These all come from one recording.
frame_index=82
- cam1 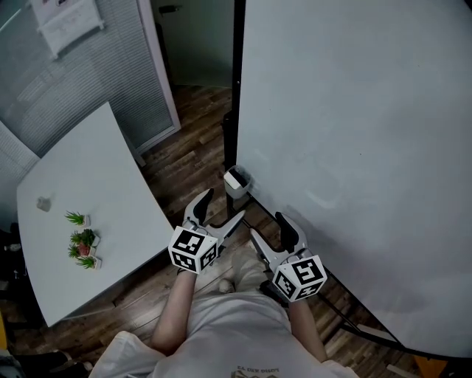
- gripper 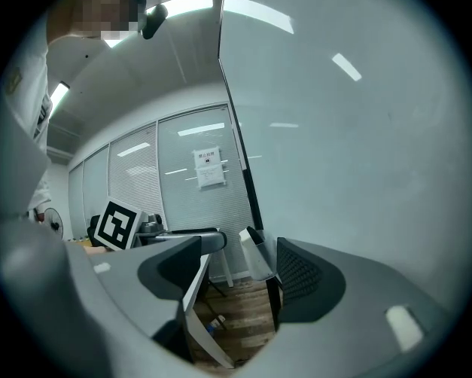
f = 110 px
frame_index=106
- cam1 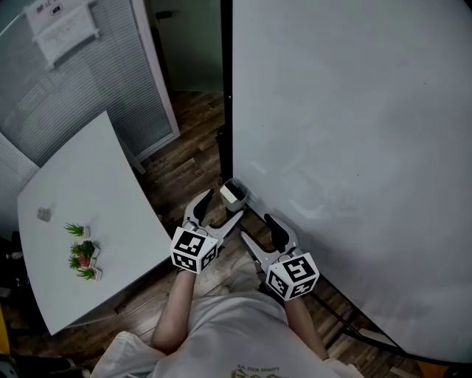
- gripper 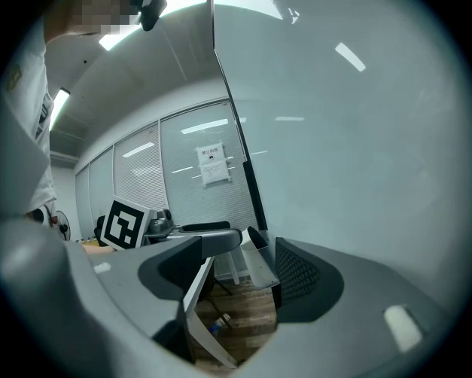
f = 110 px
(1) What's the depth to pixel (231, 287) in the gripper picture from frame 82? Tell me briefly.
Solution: Roughly 1.07 meters.
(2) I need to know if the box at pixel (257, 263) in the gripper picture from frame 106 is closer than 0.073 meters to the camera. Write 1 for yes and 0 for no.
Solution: 0
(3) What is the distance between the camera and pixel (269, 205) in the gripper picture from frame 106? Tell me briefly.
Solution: About 0.21 meters.
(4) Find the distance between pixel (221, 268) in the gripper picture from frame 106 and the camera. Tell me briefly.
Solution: It's about 1.24 meters away.
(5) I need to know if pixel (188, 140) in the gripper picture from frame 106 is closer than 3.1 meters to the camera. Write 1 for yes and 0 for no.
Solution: 1
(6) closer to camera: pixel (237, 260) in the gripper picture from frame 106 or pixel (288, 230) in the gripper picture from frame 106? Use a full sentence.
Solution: Pixel (288, 230) in the gripper picture from frame 106 is closer to the camera.
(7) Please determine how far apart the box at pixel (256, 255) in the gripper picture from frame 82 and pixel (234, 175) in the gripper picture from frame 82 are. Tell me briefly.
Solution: It's about 1.16 meters.
